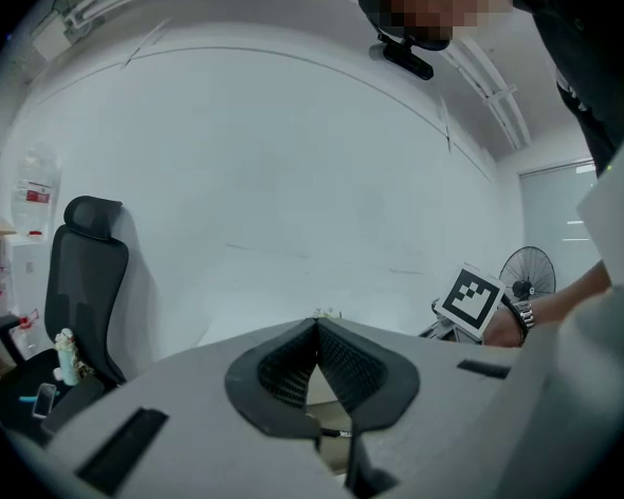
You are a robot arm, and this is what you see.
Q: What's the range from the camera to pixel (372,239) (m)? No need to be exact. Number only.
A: 0.73
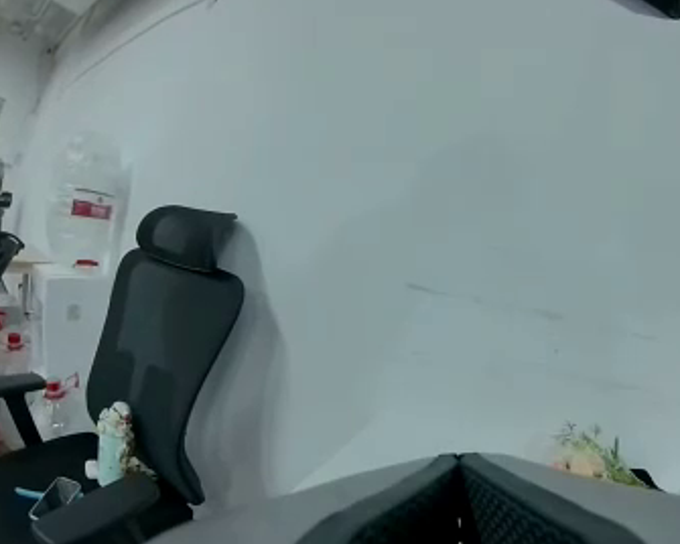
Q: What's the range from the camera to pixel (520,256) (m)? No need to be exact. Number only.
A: 0.53
